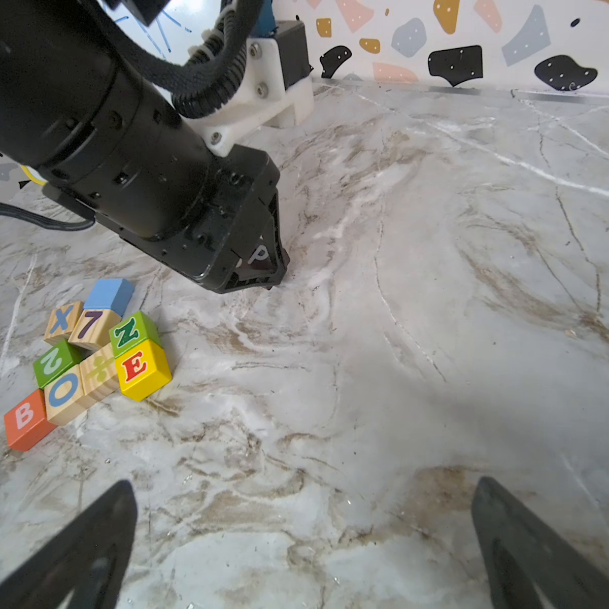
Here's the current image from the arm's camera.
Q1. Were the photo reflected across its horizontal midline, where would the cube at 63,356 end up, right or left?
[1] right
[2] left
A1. 2

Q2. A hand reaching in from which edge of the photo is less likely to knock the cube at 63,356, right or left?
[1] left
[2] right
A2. 2

